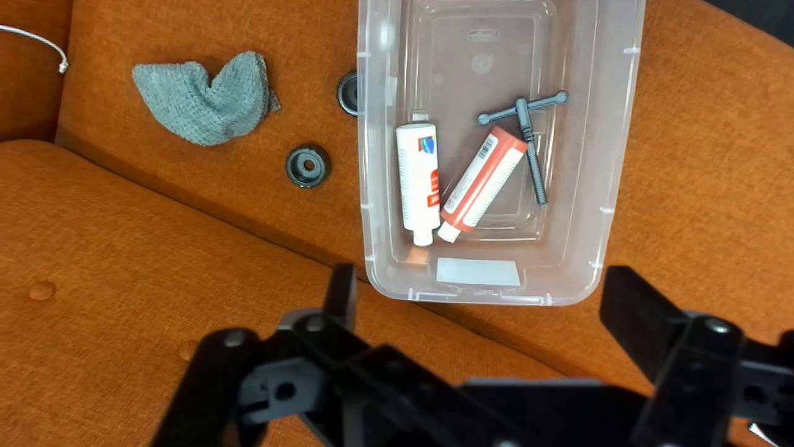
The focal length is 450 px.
Input: Please compute the straight-line distance between the grey T-handled screw seen at 525,121 and the storage box seen at 459,54. Tell me briefly.
Output: Roughly 4.8 inches.
Input: Please compute the straight-line distance between the grey towel seen at 211,112 and the white bottle seen at 417,146. Tell me briefly.
Output: Roughly 10.5 inches.
Input: Does the white bottle seen at 417,146 surpass 3 inches in width? (Y/N)
Output: N
Input: What is the distance between the camera and the grey towel seen at 211,112? Tell me briefly.
Output: 22.8 inches, roughly.
